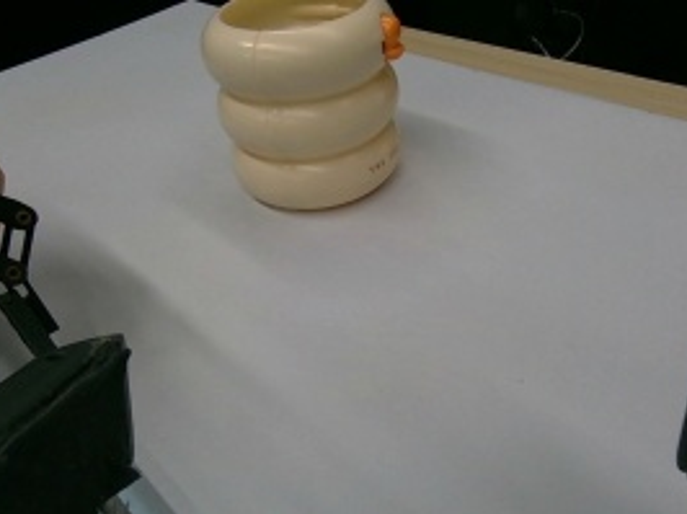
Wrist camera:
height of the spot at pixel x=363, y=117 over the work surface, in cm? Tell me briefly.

Its height is 5.1 cm.

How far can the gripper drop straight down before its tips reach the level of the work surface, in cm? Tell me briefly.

The tips are 10.2 cm up.

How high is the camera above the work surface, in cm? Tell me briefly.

The camera is at 18.6 cm.

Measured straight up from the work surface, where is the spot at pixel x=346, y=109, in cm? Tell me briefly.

It's 5.9 cm up.

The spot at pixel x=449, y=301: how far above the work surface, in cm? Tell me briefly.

It's 0.0 cm up.

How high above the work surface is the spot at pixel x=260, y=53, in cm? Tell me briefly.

It's 9.2 cm up.

